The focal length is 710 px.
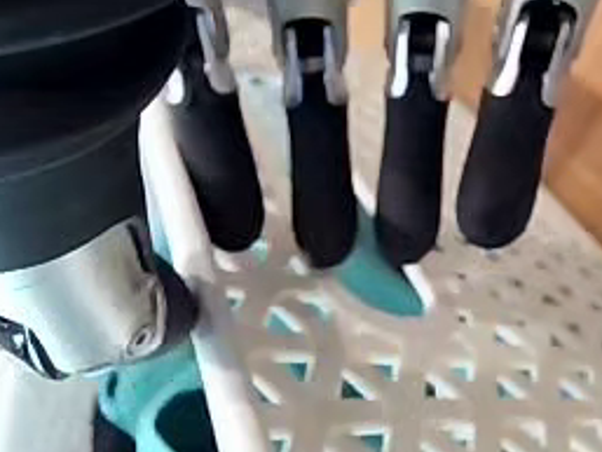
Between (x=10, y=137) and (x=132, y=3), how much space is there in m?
0.01

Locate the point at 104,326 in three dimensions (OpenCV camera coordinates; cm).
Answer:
(-2.3, 1.2, 8.4)

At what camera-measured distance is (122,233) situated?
0.08m

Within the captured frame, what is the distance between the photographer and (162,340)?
9.9 cm

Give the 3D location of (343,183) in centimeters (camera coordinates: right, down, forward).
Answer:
(0.9, -0.8, 13.7)

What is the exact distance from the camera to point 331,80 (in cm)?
12.7

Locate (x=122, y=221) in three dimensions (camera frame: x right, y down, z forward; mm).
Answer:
(-19, -1, 76)

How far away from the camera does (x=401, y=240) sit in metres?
0.14

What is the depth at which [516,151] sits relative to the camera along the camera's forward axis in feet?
0.42

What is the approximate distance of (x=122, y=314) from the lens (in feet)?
0.28

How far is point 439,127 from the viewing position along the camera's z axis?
0.13 meters

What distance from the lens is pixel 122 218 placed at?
0.249 feet

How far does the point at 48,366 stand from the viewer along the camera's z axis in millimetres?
89
